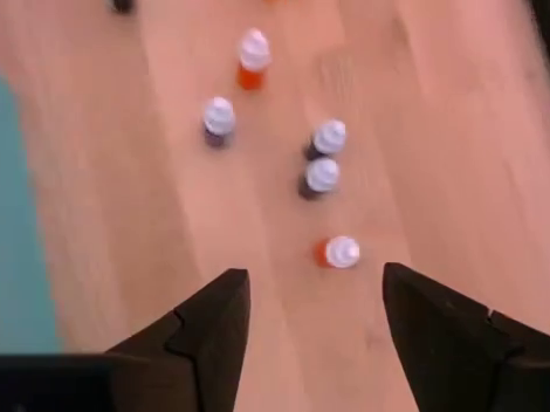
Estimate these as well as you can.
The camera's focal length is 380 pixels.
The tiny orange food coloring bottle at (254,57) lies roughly 15.6 cm from the fingertips.
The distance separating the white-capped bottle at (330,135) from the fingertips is 12.5 cm.
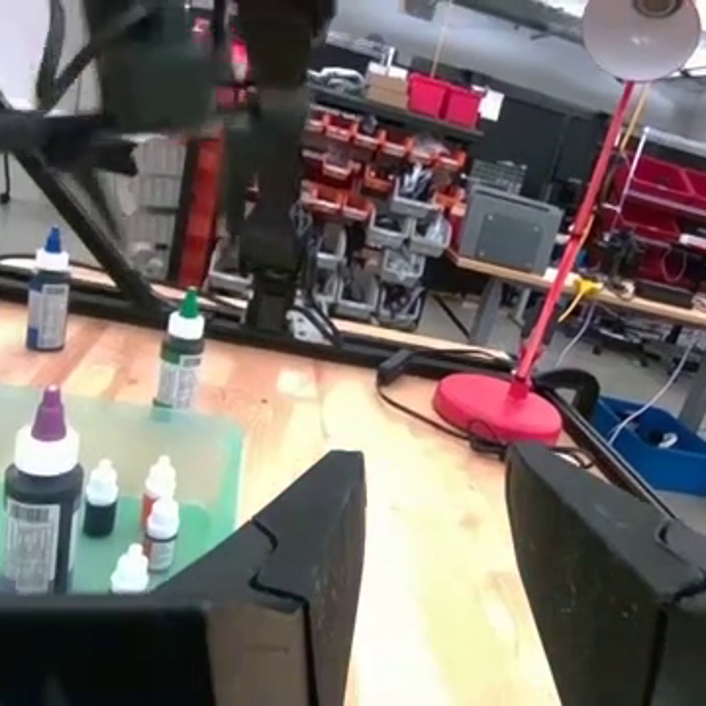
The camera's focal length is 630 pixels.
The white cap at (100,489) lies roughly 32.7 cm from the fingertips.
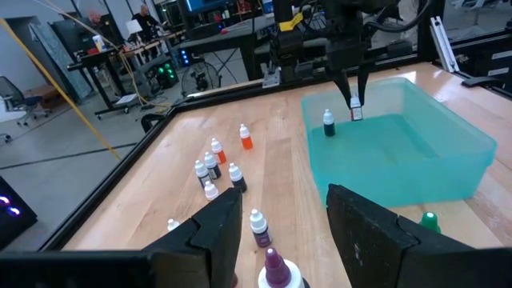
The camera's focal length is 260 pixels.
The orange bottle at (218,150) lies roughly 38.4 cm from the fingertips.
